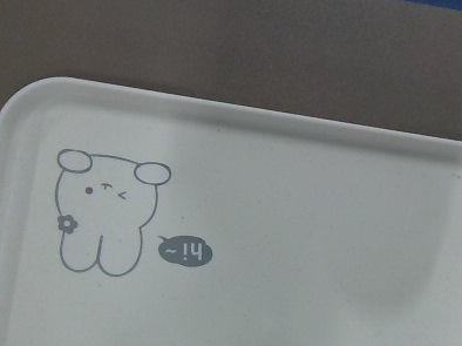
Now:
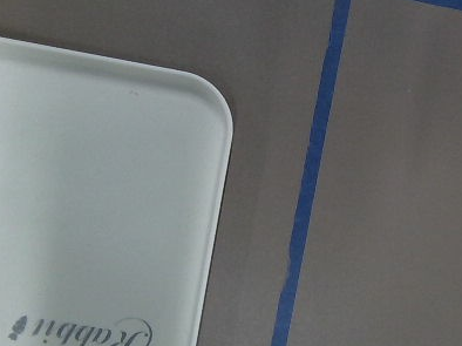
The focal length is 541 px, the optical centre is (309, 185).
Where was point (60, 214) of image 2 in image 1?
[377, 317]
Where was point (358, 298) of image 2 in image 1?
out of view
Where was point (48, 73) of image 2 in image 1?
[365, 156]
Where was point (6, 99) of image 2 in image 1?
[318, 186]
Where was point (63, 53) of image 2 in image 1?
[388, 134]
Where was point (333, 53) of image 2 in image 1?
out of view
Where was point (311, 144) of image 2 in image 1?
out of view
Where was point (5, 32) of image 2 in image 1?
[314, 111]
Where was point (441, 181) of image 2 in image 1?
out of view
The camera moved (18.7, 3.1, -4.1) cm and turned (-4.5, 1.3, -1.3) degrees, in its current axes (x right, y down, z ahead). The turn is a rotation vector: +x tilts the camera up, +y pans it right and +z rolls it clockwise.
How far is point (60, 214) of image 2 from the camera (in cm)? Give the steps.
Match in image 1: (377, 317)
Lens distortion: small
Corrected for the turn = (377, 317) rotated by (4.5, -1.3, 1.3) degrees = (361, 274)
Shift in x = 361 − 60 = 301 px
Pixels from centre = 361 − 309 = 52 px
Depth = (focal length × move right − pixels from centre × move ahead) / shift = (541 × 18.7 − 52 × (-4.1)) / 301 = (10116.7 − (-213.2)) / 301 = 10329.9 / 301 = 34.3 cm
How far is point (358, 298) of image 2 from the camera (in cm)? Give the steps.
Match in image 1: out of view, so can't triangulate
Depth ≈ 36.2 cm
